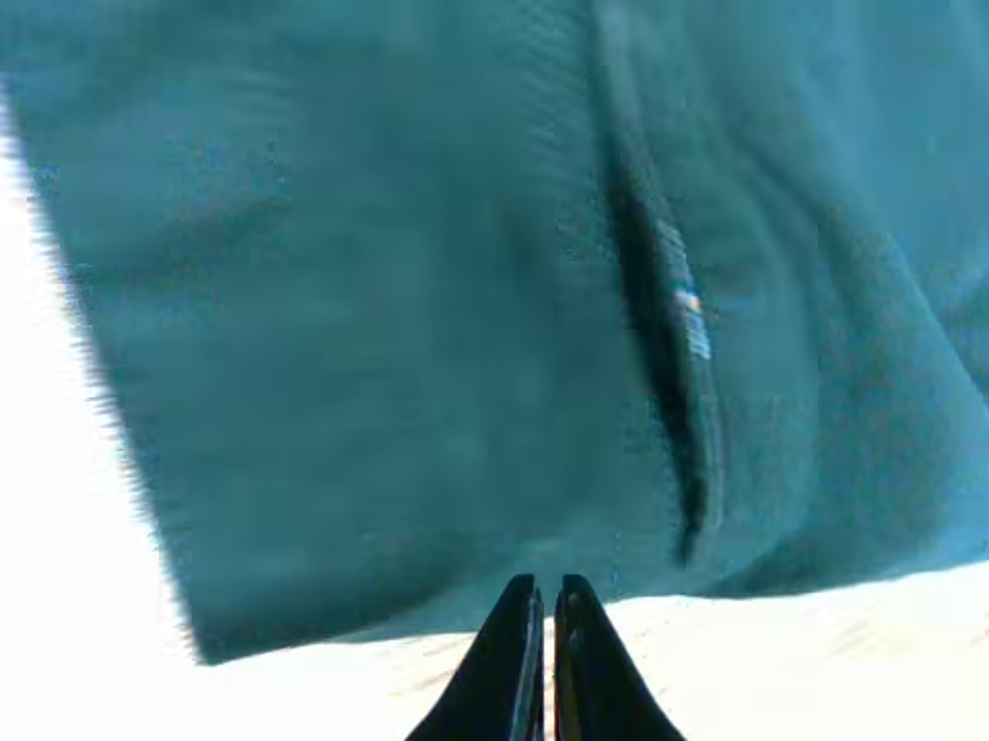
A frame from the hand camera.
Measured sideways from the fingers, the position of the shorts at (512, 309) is 0.008 m left.
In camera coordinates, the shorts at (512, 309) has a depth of 0.136 m.
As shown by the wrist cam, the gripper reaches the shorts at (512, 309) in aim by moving up.
